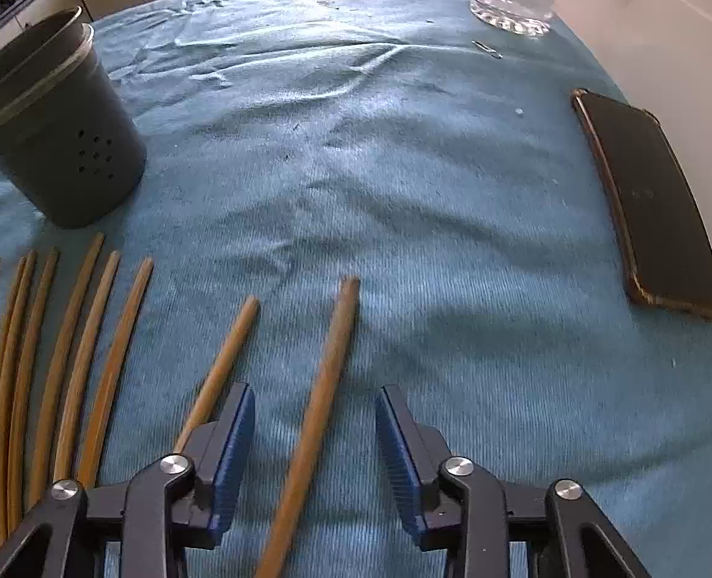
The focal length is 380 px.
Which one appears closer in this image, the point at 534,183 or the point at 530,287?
the point at 530,287

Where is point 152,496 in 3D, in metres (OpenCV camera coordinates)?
(-0.041, 0.044, 0.061)

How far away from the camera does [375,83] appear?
0.208m

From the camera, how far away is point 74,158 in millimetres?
131

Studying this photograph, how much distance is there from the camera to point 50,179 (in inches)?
5.09

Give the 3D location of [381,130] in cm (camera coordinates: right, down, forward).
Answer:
(1.5, -8.4, 18.8)

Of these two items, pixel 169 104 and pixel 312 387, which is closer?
pixel 312 387

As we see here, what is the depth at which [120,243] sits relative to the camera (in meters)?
0.161

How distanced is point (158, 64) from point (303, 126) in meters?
0.169

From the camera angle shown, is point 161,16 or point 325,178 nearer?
point 325,178

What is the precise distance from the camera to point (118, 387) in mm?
129

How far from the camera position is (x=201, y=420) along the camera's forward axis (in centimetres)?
12.2

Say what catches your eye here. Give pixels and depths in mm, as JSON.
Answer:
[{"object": "end stick", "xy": [319, 412], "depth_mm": 124}]

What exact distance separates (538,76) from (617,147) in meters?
0.084

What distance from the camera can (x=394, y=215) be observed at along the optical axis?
6.44 inches

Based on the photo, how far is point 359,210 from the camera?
164mm

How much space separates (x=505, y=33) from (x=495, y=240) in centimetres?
23.1

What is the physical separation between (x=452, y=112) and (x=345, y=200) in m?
0.092
